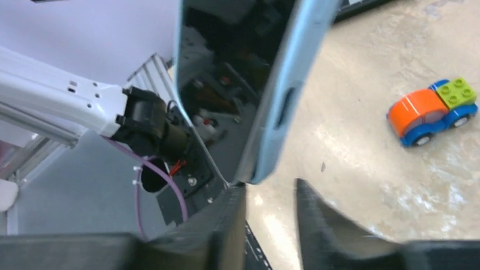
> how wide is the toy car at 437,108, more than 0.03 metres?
yep
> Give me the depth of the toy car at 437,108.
Roughly 0.34 metres.
